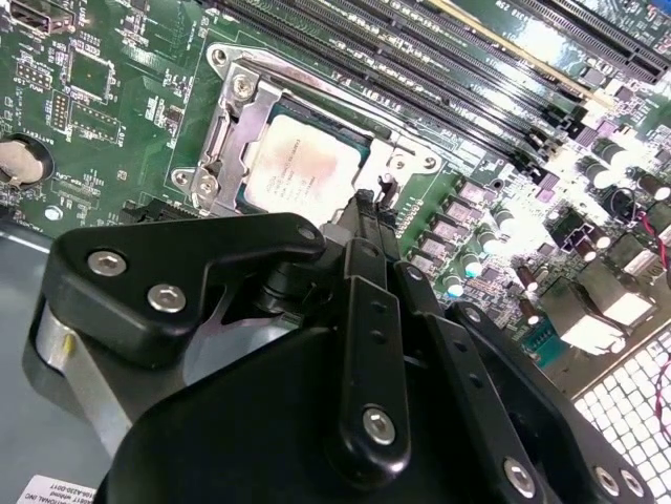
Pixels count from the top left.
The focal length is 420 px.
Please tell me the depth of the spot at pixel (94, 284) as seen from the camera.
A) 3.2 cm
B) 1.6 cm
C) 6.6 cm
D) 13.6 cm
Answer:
C
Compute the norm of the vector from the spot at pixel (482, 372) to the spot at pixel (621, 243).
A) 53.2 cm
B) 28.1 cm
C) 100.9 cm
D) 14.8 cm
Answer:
D
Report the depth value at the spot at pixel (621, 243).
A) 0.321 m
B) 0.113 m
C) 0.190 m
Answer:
C
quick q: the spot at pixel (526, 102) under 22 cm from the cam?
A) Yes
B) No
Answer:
A
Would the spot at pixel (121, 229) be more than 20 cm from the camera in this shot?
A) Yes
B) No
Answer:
B
